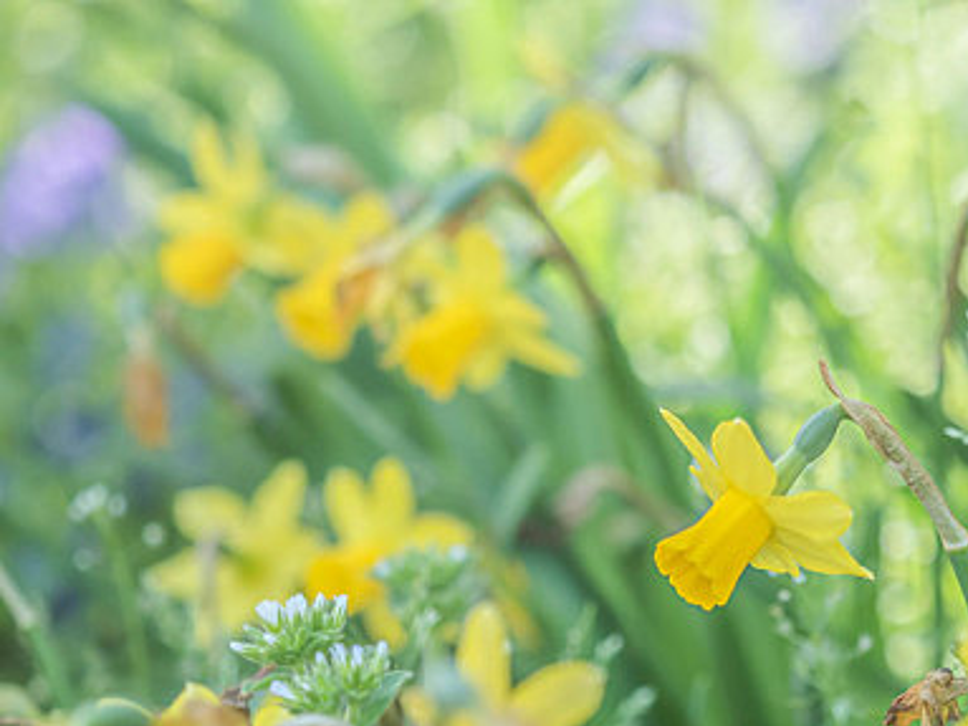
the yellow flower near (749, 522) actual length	0.065 m
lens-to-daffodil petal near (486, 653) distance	0.438 m
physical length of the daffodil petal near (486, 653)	0.022 m
